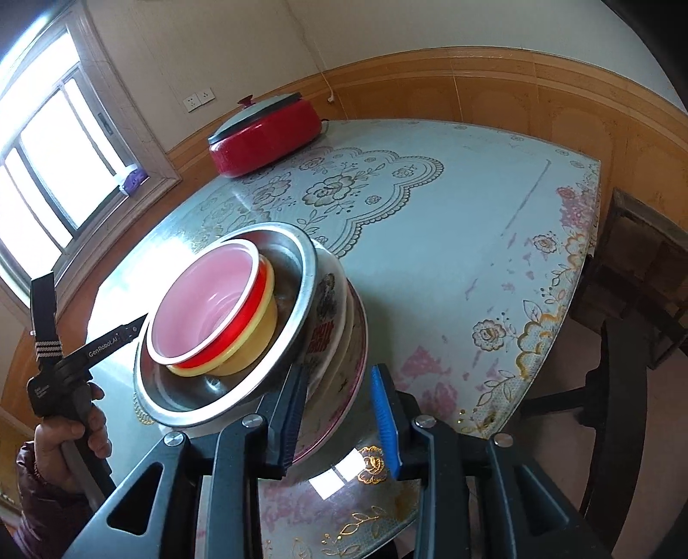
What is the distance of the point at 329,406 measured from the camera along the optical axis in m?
0.14

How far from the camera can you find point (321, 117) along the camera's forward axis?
1433 millimetres

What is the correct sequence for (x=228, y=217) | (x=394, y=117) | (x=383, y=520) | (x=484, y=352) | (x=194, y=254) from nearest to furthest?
(x=383, y=520), (x=484, y=352), (x=194, y=254), (x=228, y=217), (x=394, y=117)

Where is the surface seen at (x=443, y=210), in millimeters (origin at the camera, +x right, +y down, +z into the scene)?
(118, -102, 271)

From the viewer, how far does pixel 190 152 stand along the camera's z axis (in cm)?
109.7

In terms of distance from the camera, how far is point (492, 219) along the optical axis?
23.9 centimetres

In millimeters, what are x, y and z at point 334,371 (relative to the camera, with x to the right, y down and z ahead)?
(-2, 40, 148)

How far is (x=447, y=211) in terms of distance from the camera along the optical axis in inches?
10.53

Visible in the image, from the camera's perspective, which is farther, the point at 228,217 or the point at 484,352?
the point at 228,217

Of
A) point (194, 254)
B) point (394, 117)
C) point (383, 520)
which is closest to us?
point (383, 520)

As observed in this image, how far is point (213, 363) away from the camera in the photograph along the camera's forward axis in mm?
153

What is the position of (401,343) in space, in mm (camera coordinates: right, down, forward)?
(47, 32, 194)

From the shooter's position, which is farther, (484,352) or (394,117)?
(394,117)

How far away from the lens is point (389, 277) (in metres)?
0.24

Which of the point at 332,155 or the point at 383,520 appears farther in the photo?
the point at 332,155

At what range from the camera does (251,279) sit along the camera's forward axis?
16.3cm

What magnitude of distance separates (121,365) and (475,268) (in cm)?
49.8

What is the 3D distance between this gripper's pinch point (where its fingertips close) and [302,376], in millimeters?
27

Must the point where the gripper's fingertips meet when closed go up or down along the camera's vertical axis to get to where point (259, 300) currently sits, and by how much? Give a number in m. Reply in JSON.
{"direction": "up", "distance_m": 0.037}

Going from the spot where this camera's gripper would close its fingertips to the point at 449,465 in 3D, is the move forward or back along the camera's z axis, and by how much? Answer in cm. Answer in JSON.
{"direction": "back", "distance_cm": 7.3}

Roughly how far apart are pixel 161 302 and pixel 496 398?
0.27m

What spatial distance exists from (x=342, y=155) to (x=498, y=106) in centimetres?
92.1

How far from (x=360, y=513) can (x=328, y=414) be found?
73 mm

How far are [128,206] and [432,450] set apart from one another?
159.4 centimetres

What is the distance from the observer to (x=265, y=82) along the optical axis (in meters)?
1.11

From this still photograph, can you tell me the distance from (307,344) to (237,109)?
5.142 ft

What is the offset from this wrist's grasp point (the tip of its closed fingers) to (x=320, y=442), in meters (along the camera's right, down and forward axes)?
(-0.012, 0.047, 0.012)
